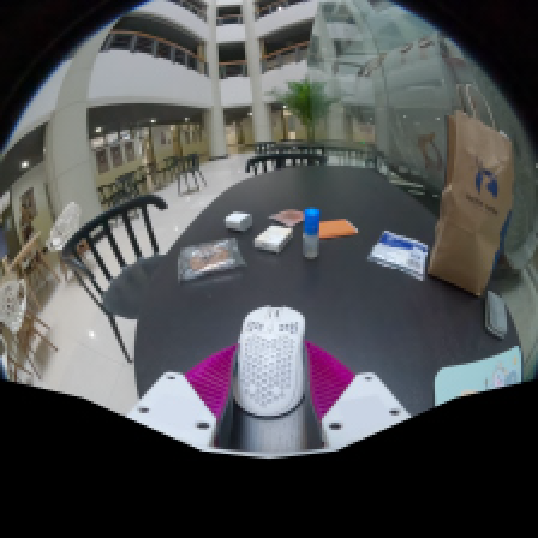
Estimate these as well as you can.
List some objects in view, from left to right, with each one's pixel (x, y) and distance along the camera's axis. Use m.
- black chair: [123, 299]; 0.731 m
- clear plastic food package: [198, 260]; 0.345 m
- small white case: [238, 219]; 0.436 m
- small white case: [275, 238]; 0.374 m
- green potted plant: [306, 99]; 3.263 m
- blue capped bottle: [311, 236]; 0.327 m
- orange packet: [339, 226]; 0.426 m
- blue white packet: [392, 250]; 0.337 m

